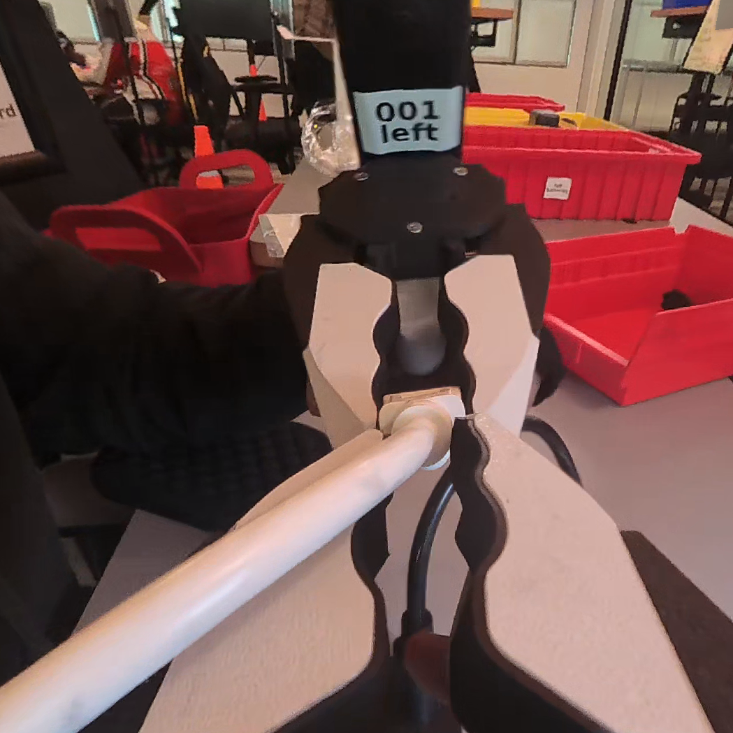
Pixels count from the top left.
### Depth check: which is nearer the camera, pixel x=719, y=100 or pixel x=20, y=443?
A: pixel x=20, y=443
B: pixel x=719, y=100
A

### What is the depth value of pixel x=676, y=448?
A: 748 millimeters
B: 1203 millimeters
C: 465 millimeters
C

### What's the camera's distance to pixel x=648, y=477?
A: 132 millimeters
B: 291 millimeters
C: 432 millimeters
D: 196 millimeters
C

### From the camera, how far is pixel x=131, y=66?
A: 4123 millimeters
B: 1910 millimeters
A

